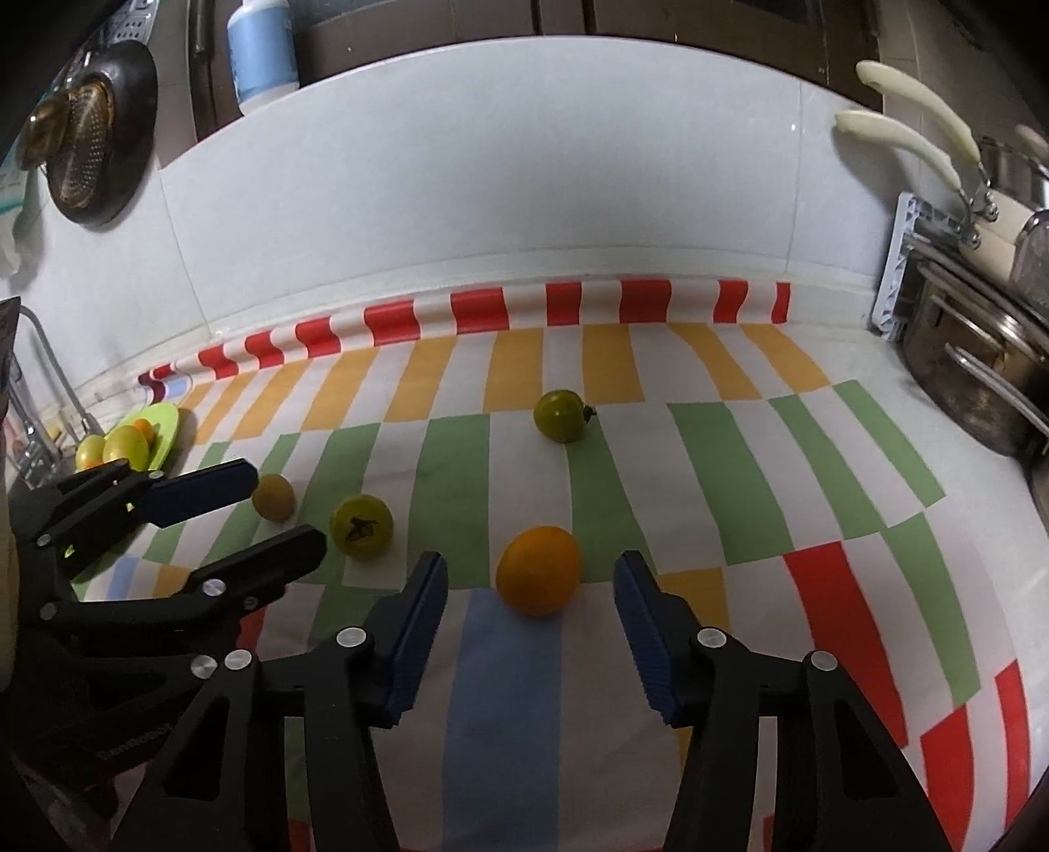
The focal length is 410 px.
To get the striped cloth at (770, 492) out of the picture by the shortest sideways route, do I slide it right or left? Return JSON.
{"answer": "right"}

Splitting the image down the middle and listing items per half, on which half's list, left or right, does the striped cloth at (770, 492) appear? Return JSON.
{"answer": "right"}

